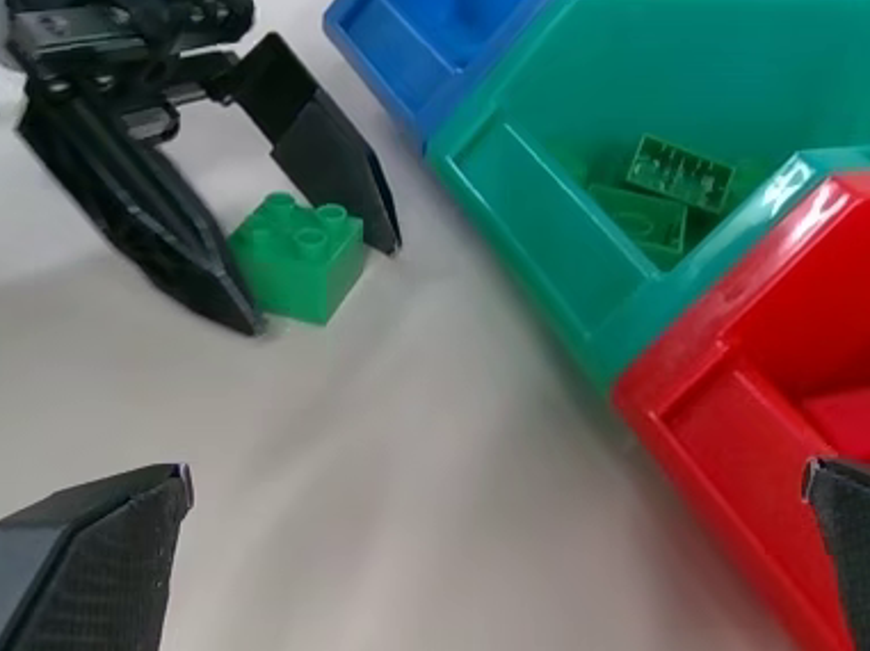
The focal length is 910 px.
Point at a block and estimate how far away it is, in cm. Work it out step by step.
Pixel: (302, 256)
Edges: (229, 242), (360, 273)
Size in the image = √((360 - 229)² + (273 - 242)²) = 135 px
Actual size ≈ 3.8 cm
Depth = focal length · actual size / size in the image = 910 · 3.8 / 135 = 25.6 cm
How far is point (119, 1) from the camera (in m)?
0.236
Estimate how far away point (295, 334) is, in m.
0.248
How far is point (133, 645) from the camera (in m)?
0.084
